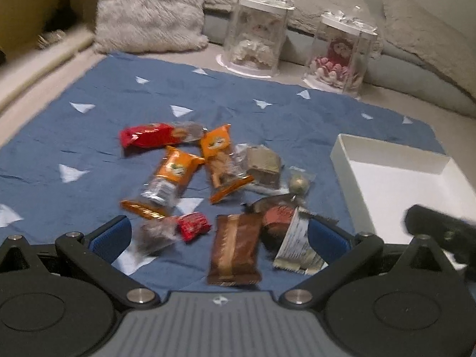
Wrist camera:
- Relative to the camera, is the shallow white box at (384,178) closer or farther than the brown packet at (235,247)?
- farther
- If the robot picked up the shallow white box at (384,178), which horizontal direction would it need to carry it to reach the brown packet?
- left
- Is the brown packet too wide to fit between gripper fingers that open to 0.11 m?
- no
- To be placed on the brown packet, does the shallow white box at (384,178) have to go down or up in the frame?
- down
